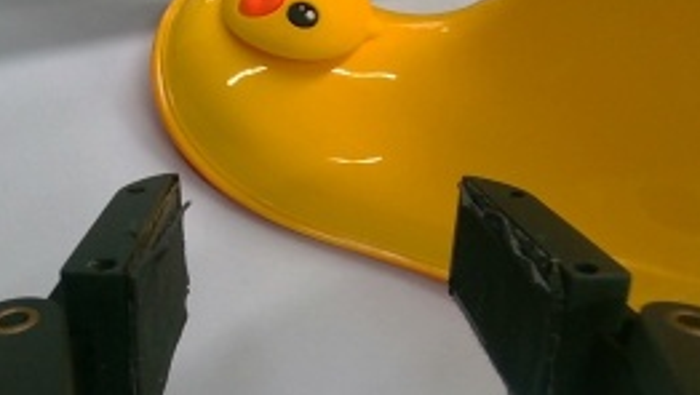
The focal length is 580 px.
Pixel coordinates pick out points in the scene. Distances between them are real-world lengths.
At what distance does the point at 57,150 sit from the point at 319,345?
0.10 metres

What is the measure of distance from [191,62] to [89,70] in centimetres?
3.4

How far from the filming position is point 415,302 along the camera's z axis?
19.4 centimetres

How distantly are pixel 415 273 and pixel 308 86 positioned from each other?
0.237 ft

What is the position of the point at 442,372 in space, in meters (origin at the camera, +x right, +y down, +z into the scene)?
(0.029, 0.055, 0.184)

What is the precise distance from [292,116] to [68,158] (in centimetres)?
7.0

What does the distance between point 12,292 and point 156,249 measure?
78 mm

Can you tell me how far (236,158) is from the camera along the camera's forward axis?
7.13 inches

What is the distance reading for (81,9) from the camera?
19.6 centimetres

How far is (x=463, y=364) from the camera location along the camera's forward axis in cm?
18.9

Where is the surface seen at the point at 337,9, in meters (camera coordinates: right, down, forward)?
(-0.004, -0.057, 0.180)

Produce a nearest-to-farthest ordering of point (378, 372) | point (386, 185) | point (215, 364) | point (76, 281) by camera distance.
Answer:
point (76, 281)
point (215, 364)
point (378, 372)
point (386, 185)

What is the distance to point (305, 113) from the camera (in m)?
0.19

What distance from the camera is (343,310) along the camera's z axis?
0.18 meters

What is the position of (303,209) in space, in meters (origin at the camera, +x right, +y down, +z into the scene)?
(-0.015, 0.004, 0.185)

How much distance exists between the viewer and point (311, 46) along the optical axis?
18.1 centimetres

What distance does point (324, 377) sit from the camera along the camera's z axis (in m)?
0.16

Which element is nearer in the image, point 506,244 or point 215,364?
point 506,244

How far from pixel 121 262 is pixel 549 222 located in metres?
0.07

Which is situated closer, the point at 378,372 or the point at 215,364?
the point at 215,364

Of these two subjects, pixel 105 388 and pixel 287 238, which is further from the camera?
pixel 287 238

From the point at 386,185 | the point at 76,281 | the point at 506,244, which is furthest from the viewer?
the point at 386,185

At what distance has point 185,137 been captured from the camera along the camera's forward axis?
0.592 ft
